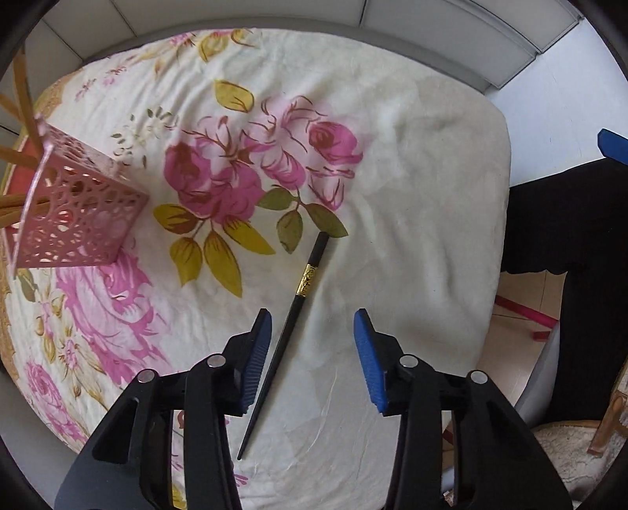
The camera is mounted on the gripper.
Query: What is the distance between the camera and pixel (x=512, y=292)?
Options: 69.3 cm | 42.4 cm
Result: 42.4 cm
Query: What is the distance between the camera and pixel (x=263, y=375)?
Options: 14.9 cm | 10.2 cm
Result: 14.9 cm
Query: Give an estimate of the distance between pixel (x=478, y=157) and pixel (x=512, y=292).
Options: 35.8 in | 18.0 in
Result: 18.0 in
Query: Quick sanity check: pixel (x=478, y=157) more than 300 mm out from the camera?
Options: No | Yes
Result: No
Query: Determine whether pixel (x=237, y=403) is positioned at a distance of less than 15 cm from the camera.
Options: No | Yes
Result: Yes
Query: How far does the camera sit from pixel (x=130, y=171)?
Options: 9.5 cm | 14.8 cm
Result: 14.8 cm
